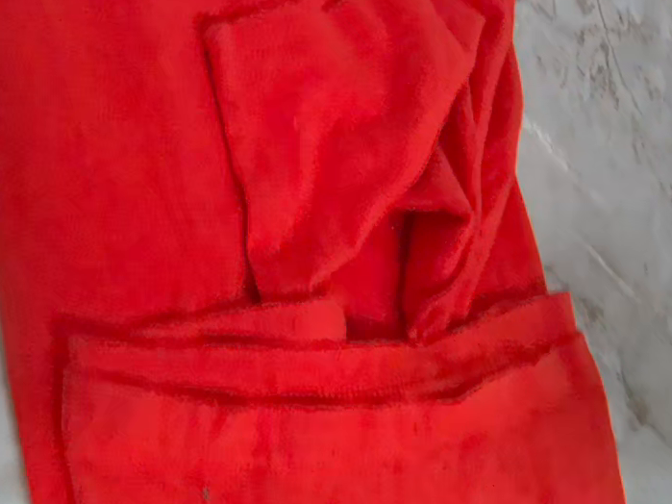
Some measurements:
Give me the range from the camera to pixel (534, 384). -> Approx. 30.1 cm.
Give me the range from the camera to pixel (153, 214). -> Approx. 20.5 cm.
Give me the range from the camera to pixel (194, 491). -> Approx. 18.6 cm.
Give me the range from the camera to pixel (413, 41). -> Approx. 29.0 cm.
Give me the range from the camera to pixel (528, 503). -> Approx. 28.5 cm.
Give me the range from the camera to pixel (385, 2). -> Approx. 29.5 cm.
